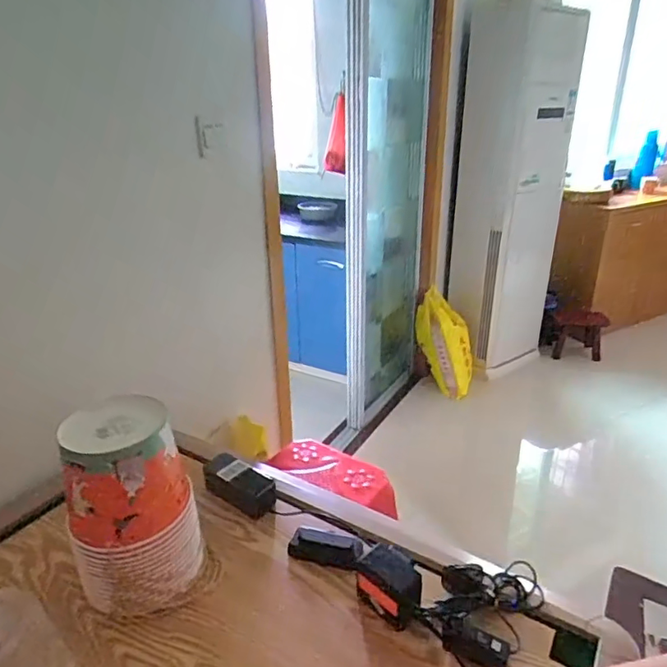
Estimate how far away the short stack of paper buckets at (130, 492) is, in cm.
71.6
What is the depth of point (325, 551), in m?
0.77
